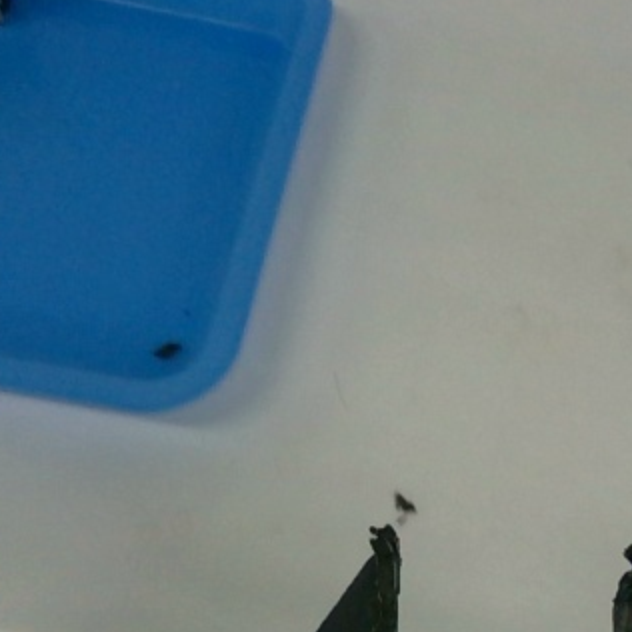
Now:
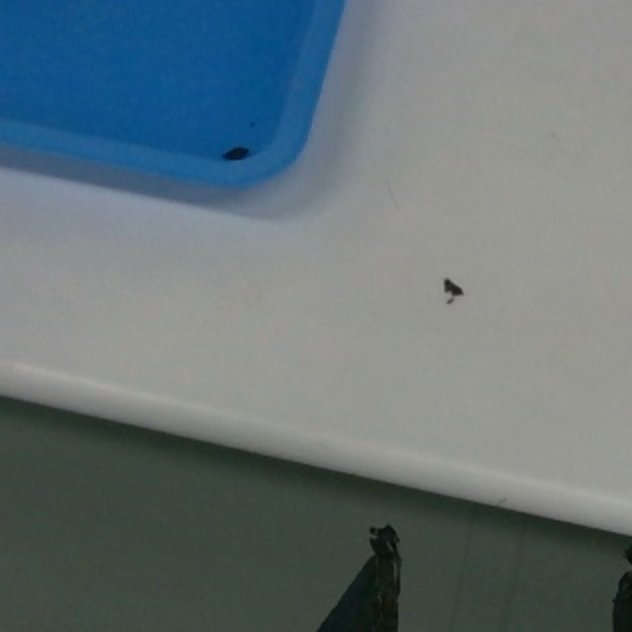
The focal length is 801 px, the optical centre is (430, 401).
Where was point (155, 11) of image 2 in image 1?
[85, 176]
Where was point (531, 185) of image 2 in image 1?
[494, 371]
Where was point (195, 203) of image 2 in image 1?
[121, 408]
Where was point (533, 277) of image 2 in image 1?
[494, 483]
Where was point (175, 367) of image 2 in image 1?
[92, 613]
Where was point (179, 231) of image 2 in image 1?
[102, 444]
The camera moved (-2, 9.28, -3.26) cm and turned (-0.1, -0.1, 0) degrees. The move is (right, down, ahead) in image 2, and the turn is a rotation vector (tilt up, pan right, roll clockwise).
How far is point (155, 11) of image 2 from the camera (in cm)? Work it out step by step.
In image 1: (85, 176)
Lens distortion: small
Without the rotation = (85, 176) rotated by (0.1, 0.1, 0) degrees = (86, 175)
Disparity in y = 175 - 11 = 164 px
Pixels from centre = 175 - 401 = -226 px
Depth = (focal length · move down - pixels from centre · move ahead) / disparity = (801 · 9.28 - (-226) · (-3.26)) / 164 = (7433.28 - 736.76) / 164 = 6696.52 / 164 = 40.8 cm
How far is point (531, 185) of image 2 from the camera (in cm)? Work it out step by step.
In image 1: (494, 371)
Lens distortion: small
Without the rotation = (494, 371) rotated by (0.1, 0.1, 0) degrees = (495, 370)
Disparity in y = 370 - 185 = 185 px
Pixels from centre = 370 - 401 = -31 px
Depth = (focal length · move down - pixels from centre · move ahead) / disparity = (801 · 9.28 - (-31) · (-3.26)) / 185 = (7433.28 - 101.06) / 185 = 7332.22 / 185 = 39.6 cm
